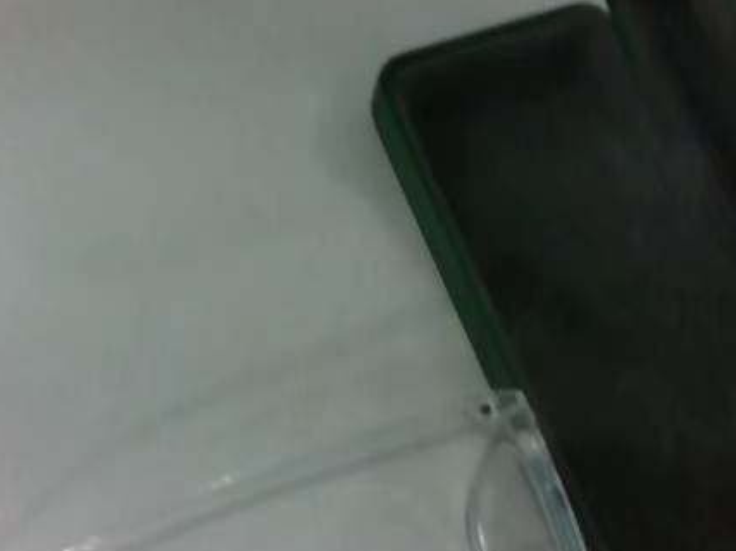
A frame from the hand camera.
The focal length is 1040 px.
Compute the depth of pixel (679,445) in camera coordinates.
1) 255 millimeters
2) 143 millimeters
1) 255 millimeters
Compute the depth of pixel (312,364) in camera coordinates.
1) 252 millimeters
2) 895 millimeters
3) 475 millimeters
1) 252 millimeters
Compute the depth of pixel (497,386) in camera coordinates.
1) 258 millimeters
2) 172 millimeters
1) 258 millimeters
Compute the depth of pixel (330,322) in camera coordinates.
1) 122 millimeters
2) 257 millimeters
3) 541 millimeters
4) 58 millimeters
2) 257 millimeters
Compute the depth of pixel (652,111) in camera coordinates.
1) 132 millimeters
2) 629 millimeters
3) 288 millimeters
3) 288 millimeters
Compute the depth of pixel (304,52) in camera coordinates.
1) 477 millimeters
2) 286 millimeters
2) 286 millimeters
